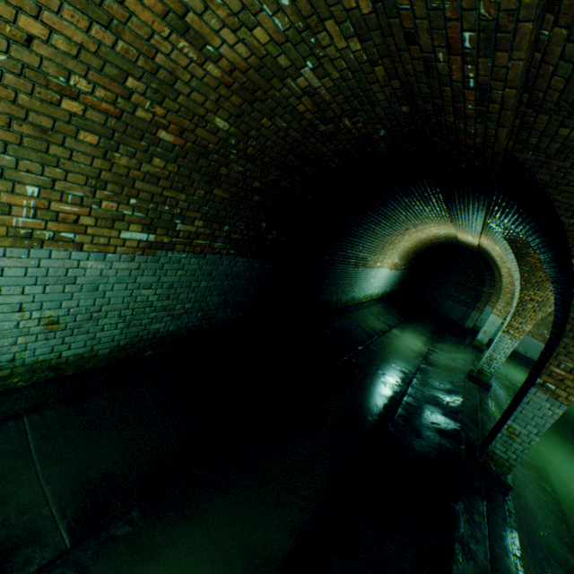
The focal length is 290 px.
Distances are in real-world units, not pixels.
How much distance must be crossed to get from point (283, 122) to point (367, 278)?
8933 millimetres

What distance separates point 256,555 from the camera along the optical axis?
305 centimetres

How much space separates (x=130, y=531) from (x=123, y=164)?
3554 millimetres

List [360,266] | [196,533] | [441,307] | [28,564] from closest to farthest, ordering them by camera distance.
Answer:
1. [28,564]
2. [196,533]
3. [360,266]
4. [441,307]

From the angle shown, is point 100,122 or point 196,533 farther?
point 196,533

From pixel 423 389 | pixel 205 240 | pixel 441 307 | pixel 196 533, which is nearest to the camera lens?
pixel 196 533

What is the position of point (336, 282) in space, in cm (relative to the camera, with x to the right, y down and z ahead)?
(155, -13, 892)

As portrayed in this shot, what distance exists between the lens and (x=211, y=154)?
316 cm

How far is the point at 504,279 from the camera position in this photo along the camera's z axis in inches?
484

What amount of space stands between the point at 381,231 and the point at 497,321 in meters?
8.11

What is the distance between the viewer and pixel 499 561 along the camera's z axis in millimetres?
3529

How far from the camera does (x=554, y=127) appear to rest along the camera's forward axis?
7.95 ft

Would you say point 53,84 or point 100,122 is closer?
point 53,84

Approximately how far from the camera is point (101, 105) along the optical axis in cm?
223

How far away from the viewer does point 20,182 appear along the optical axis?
2.22 metres

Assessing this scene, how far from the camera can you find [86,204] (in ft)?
8.68

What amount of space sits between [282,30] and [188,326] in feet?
12.7

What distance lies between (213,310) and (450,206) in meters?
5.84

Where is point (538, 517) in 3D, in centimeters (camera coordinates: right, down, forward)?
(437, 400, 498)

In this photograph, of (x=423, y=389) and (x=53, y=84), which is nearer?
(x=53, y=84)

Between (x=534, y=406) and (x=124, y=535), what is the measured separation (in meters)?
5.73

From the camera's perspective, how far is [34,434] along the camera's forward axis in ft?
9.70

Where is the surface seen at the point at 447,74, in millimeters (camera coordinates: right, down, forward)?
(1184, -1569, 2123)
